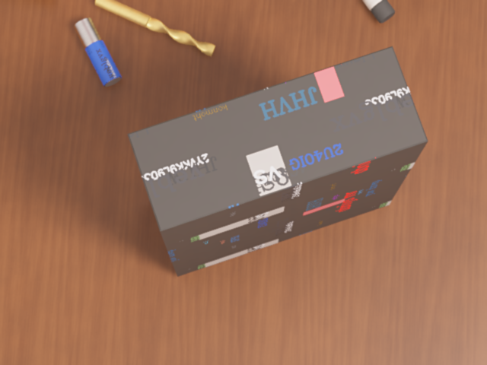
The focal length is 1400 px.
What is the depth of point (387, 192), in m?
0.929
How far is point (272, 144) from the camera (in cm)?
78.5
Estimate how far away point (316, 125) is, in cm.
78.7
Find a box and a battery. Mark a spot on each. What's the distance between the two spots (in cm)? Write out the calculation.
Box: at (280, 160), depth ≈ 78.3 cm
Battery: at (97, 52), depth ≈ 100.3 cm
Difference across the image ≈ 14.9 cm
Depth difference = 100.3 − 78.3 = 22.0 cm
Total distance = √(difference across the image² + depth difference²) = √(14.9² + 22.0²) = 26.6 cm
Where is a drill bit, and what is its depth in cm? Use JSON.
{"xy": [153, 24], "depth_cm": 101.5}
